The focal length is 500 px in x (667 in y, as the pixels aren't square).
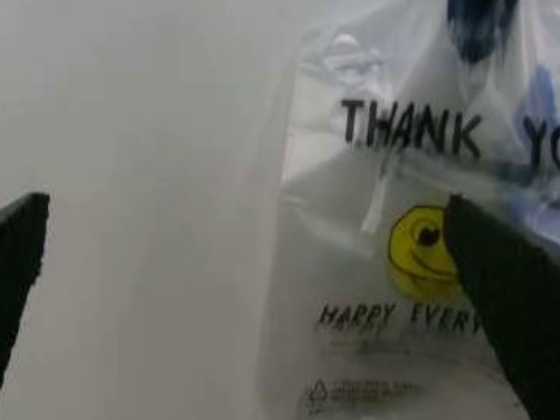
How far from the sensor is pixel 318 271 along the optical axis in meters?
0.44

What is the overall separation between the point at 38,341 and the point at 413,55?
403mm

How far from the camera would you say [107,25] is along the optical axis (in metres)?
0.43

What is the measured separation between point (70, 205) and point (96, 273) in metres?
0.06

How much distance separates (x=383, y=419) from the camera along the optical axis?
19.10 inches

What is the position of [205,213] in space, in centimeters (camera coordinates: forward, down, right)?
(47.3, 0.2, -7.1)

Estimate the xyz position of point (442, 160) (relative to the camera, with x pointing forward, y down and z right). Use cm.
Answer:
(43.8, -3.0, 13.1)

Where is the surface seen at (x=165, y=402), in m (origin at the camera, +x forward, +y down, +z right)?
(0.507, 0.148, -0.118)

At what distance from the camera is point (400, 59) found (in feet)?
1.44

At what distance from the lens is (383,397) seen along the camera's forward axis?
0.48 meters

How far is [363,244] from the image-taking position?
42.7 cm

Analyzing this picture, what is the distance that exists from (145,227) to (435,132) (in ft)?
0.86

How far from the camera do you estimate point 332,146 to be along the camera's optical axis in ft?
1.41

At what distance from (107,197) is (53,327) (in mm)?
118

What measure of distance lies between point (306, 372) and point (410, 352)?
0.09 m

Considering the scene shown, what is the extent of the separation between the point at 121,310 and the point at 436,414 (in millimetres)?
306

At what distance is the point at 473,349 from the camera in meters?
0.47

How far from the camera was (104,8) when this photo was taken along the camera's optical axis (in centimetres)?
42.2
